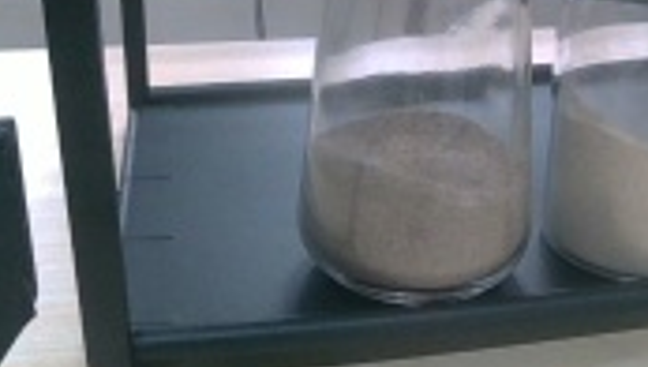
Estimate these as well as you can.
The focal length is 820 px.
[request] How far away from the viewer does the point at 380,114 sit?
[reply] 23.6 centimetres.
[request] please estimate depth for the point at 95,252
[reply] 21.5 centimetres.
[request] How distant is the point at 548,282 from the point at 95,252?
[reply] 14.4 centimetres.
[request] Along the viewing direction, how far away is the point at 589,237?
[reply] 28.4 centimetres.
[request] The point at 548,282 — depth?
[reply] 27.0 centimetres.
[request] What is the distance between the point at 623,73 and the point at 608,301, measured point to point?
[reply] 7.3 centimetres.
